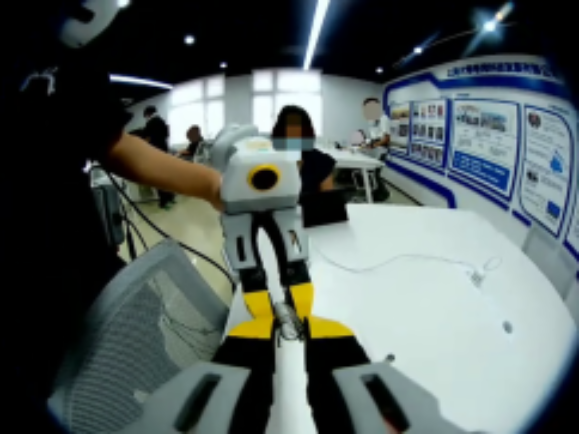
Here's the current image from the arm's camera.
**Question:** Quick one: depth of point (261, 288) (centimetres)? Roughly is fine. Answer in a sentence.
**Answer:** I'd say 16 cm.

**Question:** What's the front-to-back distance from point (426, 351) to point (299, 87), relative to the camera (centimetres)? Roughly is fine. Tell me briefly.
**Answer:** About 359 cm further away.

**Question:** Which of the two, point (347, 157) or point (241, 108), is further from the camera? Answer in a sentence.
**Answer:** The farther one is point (241, 108).

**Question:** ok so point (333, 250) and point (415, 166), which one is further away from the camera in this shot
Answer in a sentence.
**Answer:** Point (415, 166) is the more distant one.

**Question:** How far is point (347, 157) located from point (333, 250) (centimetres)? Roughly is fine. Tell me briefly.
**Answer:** Around 195 cm.

